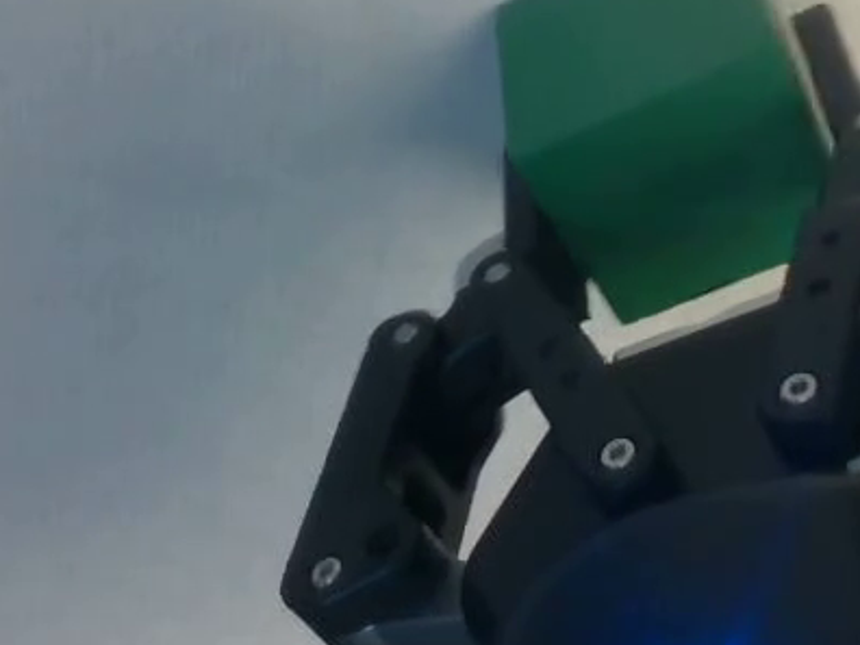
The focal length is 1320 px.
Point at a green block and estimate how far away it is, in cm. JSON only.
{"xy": [661, 131], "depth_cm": 22.4}
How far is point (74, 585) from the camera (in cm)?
39.4
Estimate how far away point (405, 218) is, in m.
0.300
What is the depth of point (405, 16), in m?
0.263
